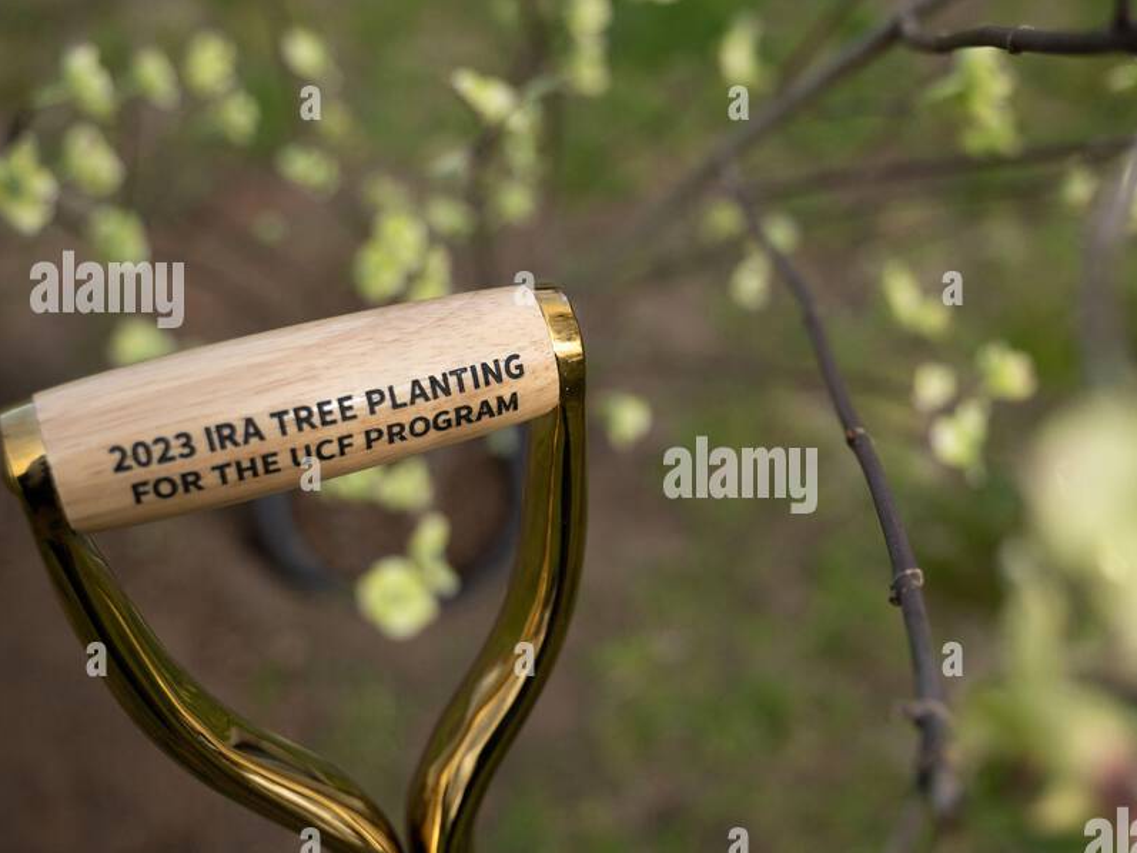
The thin twig at (890, 534): how much farther than the shovel at (307, 444)? No need to be exact.
Answer:
0.04 m
0.27 m: is the gold metal shovel frame at (307, 788) farther than that from the camera? True or false?
Answer:
true
What depth would a depth sensor at the camera report for the wooden grip at (296, 407)? No need to be exact.
Answer:
0.28 m
Does the spot at pixel (354, 357) lie beyond 0.5 m of the camera? True or false?
Answer:
false
What's the depth of the spot at pixel (501, 401) in this frame? No need to be exact.
Answer:
0.30 m
